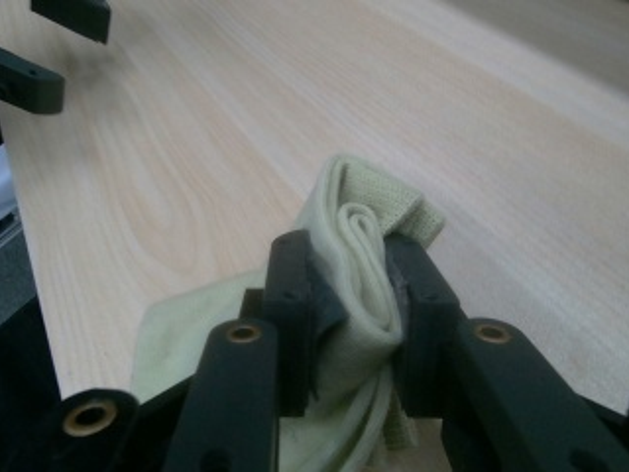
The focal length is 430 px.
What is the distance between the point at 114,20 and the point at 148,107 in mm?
98

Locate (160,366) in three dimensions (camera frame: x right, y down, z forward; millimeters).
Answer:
(-44, 37, 121)

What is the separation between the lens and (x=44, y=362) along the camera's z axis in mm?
285

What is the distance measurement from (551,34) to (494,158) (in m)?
0.056

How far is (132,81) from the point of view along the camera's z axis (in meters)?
0.228

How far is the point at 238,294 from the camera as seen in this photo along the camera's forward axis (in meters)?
0.123

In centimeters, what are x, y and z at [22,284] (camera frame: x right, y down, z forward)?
(-91.9, 15.2, 130.9)

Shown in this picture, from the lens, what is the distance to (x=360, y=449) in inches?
3.36

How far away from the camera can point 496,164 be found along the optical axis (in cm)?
13.9

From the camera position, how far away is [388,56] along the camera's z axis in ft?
0.577

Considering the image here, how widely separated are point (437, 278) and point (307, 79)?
13.1 centimetres

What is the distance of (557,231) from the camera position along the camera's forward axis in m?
0.124

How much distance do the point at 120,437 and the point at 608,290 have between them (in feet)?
0.386

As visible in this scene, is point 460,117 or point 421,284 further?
point 460,117

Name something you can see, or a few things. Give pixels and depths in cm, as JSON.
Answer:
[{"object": "folded pale-green cloth", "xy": [358, 244], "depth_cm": 9.0}]

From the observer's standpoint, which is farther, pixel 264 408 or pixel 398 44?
pixel 398 44

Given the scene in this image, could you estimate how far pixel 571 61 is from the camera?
147mm

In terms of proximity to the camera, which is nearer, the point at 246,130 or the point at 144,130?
the point at 246,130
